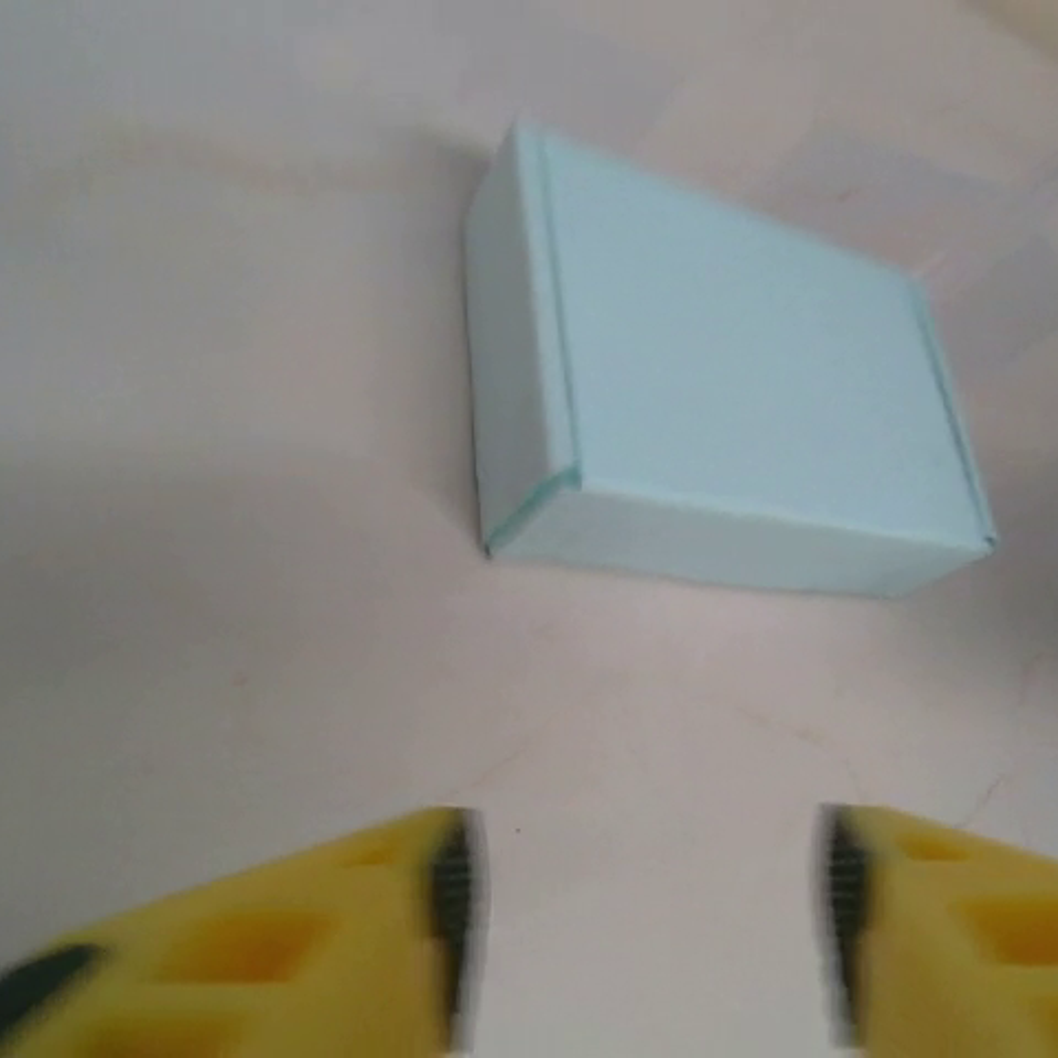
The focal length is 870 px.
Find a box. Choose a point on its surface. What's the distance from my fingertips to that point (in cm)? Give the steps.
Where the fingertips would meet: pixel (650, 850), depth ≈ 9.4 cm
Box: pixel (715, 402), depth ≈ 21.6 cm
Ahead = object depth − fingertip depth = 21.6 − 9.4 = 12.2 cm
Right of the fingertips ≈ 1.8 cm
Down from the fingertips ≈ -6.6 cm
Distance = √(ahead² + right² + down²) = √(12.2² + 1.8² + (-6.6)²) = 14.0 cm
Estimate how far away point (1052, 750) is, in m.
0.307
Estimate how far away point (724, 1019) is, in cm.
19.8
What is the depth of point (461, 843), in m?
0.085
